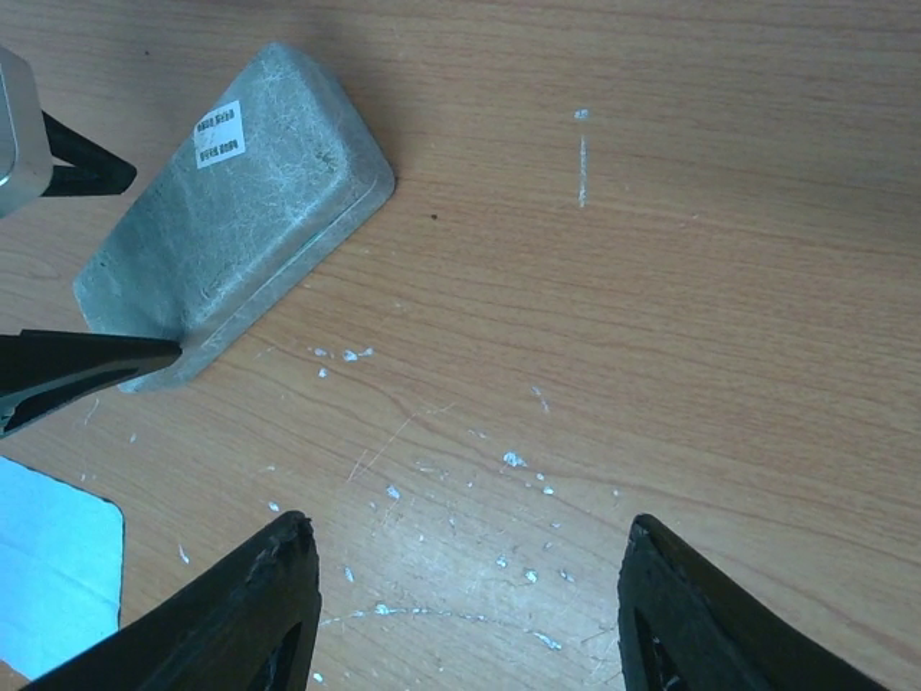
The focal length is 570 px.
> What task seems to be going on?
Another gripper at the left seems to be grasping or handling a grey object on the table.
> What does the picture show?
A wrist camera looks down at a scuffed wood-grain table with a grey, block-like object bearing a small white label, a light blue item at the lower left, and black gripper fingers at the edges.
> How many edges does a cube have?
Twelve edges.
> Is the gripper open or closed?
The gripper at the bottom edge is open, with its two black fingers apart.
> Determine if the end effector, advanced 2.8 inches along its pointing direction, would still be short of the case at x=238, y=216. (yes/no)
Yes
